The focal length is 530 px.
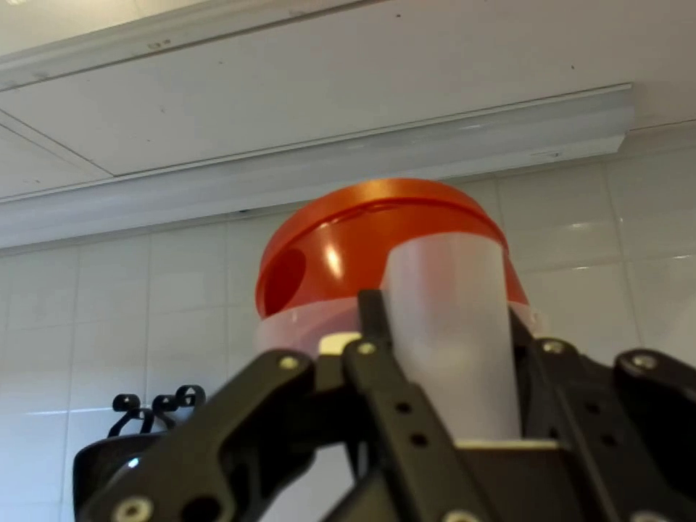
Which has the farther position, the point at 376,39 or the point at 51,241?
the point at 51,241

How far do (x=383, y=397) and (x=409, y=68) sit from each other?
380 millimetres

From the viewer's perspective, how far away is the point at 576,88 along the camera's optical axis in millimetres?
478

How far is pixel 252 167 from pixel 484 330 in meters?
0.467

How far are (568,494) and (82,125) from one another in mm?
514

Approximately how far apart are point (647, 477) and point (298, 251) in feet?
0.441

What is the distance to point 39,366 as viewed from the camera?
0.687 metres

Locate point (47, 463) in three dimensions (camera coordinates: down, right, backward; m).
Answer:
(0.251, -0.372, -0.650)

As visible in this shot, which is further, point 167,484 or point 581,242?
point 581,242

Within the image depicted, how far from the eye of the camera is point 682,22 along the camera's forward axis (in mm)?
401

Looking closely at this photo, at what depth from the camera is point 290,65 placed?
0.419 metres

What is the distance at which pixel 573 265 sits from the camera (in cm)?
56.3

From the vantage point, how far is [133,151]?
53.6 cm

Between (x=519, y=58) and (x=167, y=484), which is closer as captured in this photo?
(x=167, y=484)

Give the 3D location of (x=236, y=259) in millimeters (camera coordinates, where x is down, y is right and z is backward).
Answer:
(-2, -138, -654)

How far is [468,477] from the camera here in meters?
0.078

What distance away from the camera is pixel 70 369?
675mm
